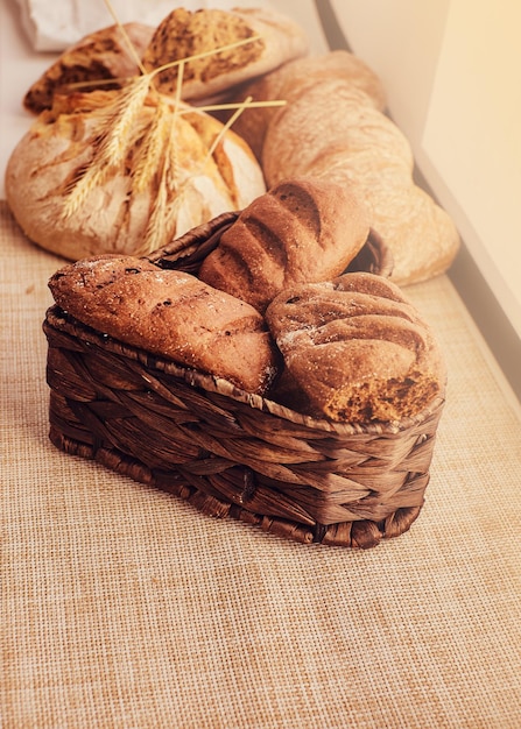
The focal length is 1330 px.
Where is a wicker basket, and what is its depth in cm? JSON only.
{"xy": [232, 434], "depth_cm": 84.8}
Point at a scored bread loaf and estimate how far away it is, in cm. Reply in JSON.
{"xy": [125, 174], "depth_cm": 110.1}
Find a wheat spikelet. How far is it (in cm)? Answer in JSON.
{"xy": [152, 147], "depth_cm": 107.9}
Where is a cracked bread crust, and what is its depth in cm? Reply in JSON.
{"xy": [170, 318], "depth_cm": 85.8}
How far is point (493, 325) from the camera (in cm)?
112.0
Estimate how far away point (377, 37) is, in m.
1.42
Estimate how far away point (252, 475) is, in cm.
87.4
